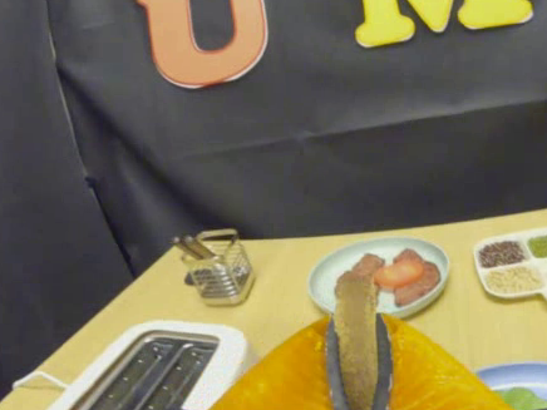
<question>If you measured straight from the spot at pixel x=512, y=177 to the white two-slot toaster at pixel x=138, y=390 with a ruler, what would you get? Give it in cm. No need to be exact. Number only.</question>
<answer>78</answer>
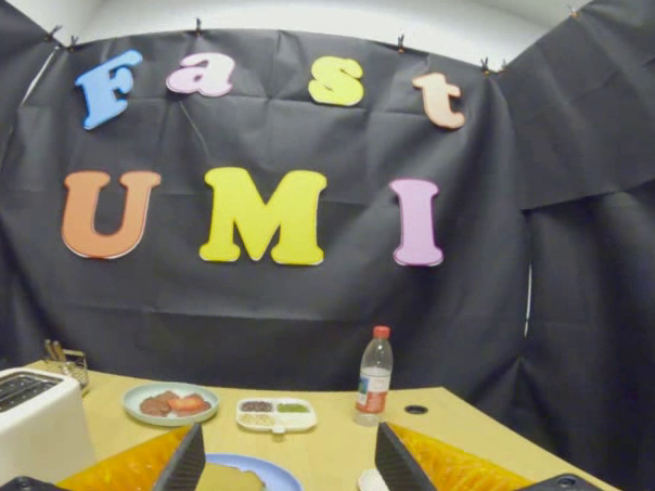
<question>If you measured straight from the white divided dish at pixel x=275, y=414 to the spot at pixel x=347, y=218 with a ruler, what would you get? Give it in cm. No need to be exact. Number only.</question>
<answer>66</answer>
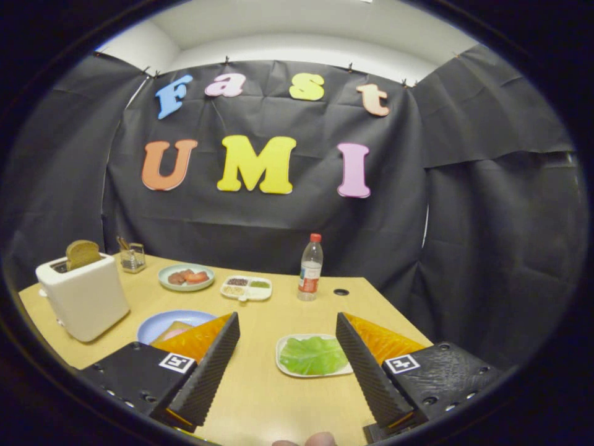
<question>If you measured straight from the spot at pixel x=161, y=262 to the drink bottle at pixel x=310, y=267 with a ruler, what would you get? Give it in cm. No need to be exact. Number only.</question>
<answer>70</answer>
